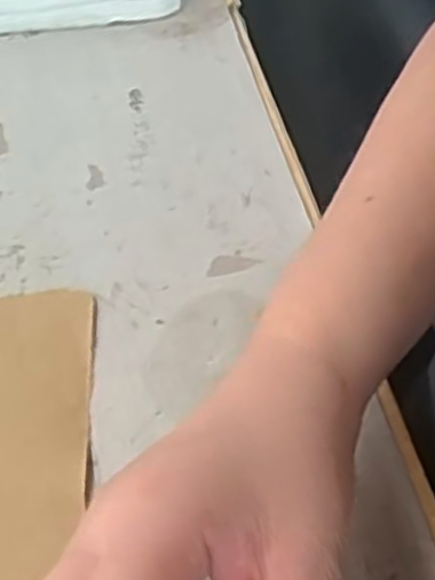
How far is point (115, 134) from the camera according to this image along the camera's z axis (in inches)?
18.12

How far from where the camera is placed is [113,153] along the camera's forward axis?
17.67 inches

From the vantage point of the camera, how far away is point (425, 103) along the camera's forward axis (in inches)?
12.13

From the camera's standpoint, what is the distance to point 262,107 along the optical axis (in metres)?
0.471

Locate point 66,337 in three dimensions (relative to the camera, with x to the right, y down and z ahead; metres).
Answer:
(-0.068, 0.022, 0.361)

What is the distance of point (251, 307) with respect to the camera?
0.365 meters

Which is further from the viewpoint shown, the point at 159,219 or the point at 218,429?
the point at 159,219

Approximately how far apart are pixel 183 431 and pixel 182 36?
0.369 metres

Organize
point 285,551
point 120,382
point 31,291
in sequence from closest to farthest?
point 285,551 → point 120,382 → point 31,291

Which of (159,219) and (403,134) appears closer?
(403,134)

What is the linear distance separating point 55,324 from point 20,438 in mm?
59

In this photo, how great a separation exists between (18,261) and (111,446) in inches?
4.77

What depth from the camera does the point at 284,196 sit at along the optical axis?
41.5 cm

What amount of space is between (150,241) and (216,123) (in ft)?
0.329

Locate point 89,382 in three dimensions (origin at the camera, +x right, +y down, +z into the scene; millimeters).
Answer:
(-55, 40, 345)

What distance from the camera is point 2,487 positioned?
316 millimetres

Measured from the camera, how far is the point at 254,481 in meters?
0.208

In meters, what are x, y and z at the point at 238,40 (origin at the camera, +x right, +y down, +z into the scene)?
(0.014, -0.160, 0.517)

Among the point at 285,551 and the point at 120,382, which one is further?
the point at 120,382

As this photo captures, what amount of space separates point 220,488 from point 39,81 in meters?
0.369

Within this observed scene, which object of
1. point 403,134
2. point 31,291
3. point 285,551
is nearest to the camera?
point 285,551

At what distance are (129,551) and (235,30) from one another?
410 millimetres

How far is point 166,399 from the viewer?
33.6 centimetres
